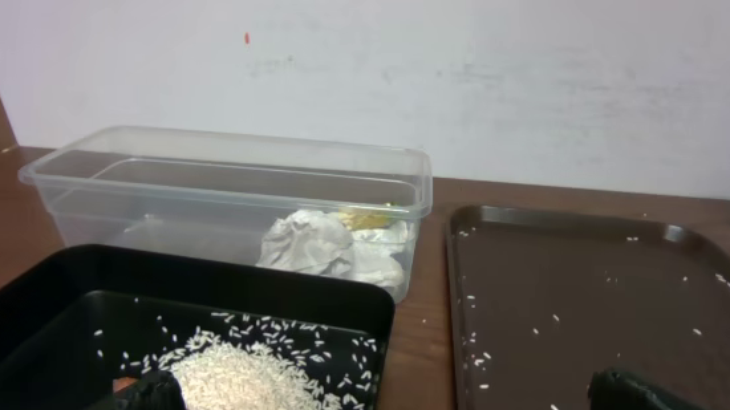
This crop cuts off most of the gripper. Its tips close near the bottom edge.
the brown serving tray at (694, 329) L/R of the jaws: right
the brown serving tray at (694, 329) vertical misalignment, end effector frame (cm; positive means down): 15.7
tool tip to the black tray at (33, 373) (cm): 30.5
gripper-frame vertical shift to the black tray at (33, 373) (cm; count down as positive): 13.3
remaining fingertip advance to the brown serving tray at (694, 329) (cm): 22.3
